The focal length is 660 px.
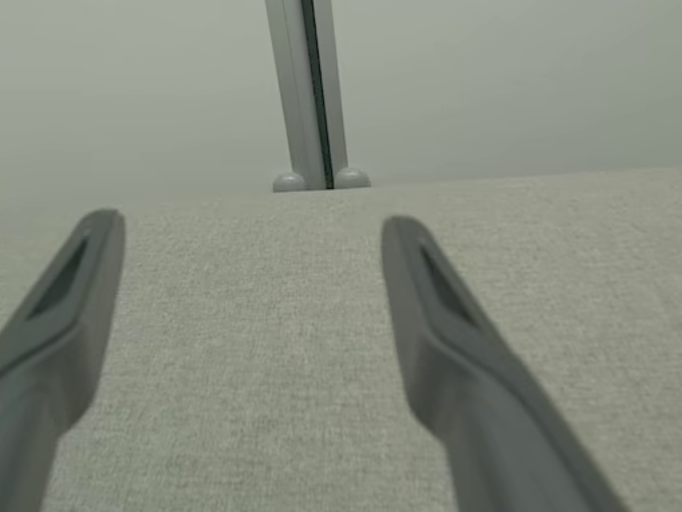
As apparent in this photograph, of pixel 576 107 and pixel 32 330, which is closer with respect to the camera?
pixel 32 330

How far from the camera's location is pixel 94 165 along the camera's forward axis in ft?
2.428

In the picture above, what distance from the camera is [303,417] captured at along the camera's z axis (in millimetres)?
257

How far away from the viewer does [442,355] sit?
0.274 ft

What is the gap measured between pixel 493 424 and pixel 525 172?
66.9 cm

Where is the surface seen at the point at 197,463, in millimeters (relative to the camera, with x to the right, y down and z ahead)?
(-53, 76, 243)

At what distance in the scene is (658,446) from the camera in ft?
0.783

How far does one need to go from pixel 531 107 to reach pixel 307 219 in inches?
14.38

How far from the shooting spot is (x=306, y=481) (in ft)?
0.767

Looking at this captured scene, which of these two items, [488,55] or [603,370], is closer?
[603,370]

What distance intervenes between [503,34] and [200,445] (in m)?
0.522

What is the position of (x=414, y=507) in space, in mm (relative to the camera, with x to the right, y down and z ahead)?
(23, 81, 224)

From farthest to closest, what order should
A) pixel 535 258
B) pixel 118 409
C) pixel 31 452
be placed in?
1. pixel 535 258
2. pixel 118 409
3. pixel 31 452

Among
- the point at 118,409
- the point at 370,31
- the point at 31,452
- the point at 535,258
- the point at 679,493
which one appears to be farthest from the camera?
the point at 370,31

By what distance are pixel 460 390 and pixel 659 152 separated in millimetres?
691

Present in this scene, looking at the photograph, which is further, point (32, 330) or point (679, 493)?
point (679, 493)

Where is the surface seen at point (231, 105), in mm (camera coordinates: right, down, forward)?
(-120, -164, 690)

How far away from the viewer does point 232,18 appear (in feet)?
2.096

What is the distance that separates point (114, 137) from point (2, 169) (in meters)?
0.162

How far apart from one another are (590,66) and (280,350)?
49.8 cm

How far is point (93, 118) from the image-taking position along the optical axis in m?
0.707

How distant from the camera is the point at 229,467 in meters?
0.240

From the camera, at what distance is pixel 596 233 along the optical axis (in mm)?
355
